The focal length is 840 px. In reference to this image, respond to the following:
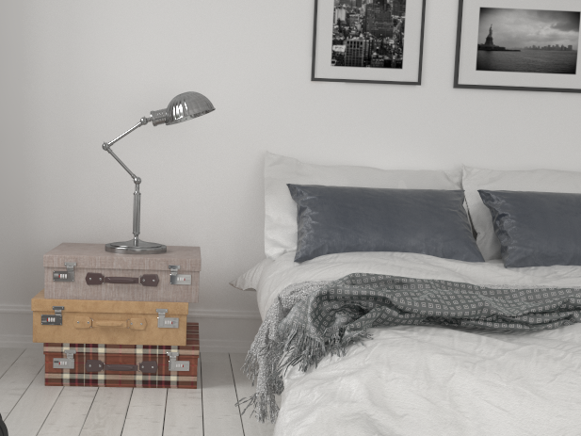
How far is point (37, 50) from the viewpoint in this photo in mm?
3986

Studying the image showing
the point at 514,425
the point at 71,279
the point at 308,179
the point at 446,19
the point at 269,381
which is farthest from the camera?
the point at 446,19

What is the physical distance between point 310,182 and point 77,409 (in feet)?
4.87

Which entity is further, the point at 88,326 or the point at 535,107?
the point at 535,107

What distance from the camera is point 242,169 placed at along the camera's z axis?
414cm

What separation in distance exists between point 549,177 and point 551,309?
5.73ft

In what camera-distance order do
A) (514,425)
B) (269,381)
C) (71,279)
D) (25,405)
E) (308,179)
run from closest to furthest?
(514,425), (269,381), (25,405), (71,279), (308,179)

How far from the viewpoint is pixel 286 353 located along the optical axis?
2427 mm

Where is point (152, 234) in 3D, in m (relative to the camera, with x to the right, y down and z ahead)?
(-0.69, 0.08, 4.11)

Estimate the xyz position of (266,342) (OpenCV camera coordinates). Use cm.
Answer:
(-8, 39, 264)

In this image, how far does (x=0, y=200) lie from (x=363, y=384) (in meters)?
2.66

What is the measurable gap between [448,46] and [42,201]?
7.02 ft

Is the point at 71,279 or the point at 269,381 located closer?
the point at 269,381

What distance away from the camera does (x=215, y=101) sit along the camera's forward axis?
162 inches

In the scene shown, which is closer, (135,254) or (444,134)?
(135,254)

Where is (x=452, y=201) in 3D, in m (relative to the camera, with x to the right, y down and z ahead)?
(0.72, -0.07, 3.77)

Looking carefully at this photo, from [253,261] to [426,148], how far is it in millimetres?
1029

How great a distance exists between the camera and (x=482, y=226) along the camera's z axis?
395cm

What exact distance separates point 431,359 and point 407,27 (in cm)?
252

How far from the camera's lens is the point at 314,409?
1868 mm

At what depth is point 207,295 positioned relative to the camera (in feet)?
13.7

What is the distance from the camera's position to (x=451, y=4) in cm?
421

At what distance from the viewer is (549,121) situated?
4.31 meters
